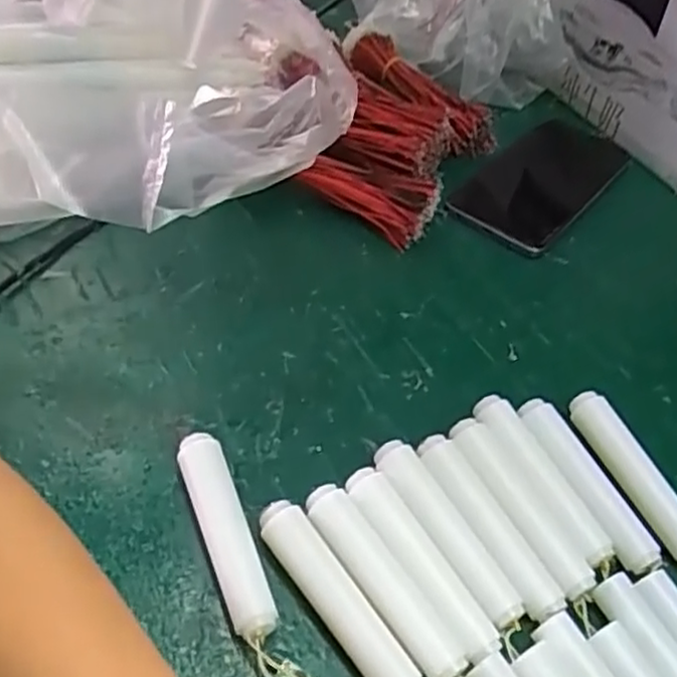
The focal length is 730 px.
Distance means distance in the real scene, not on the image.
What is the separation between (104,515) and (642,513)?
23.8 cm

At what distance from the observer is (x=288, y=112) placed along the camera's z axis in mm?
351

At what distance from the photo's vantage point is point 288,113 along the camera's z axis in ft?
1.152

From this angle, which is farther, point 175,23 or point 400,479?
point 175,23

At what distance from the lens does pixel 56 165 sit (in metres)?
0.349

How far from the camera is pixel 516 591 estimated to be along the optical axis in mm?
297

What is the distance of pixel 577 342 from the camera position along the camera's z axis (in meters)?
0.416

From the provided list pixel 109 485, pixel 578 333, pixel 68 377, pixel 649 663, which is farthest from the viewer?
pixel 578 333

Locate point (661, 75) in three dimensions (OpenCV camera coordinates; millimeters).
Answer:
(218, -177, 494)

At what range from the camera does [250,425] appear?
0.354 metres

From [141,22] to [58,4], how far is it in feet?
0.172

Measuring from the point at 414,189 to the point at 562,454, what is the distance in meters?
0.192

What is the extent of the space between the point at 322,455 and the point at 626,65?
0.369 m

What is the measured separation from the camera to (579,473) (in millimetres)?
336

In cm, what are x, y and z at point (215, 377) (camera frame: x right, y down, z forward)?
(-6.3, 2.0, 37.3)

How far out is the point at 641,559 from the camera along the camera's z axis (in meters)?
0.312

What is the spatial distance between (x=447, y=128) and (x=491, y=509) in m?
0.273

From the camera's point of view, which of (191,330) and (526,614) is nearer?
(526,614)

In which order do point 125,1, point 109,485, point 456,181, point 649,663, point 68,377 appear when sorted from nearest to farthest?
point 649,663 → point 109,485 → point 68,377 → point 125,1 → point 456,181

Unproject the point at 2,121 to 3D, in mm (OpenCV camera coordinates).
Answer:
(-160, -103, 344)

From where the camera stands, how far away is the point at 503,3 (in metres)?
0.506

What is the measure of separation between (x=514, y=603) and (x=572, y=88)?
0.419 meters

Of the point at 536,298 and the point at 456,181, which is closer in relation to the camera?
the point at 536,298
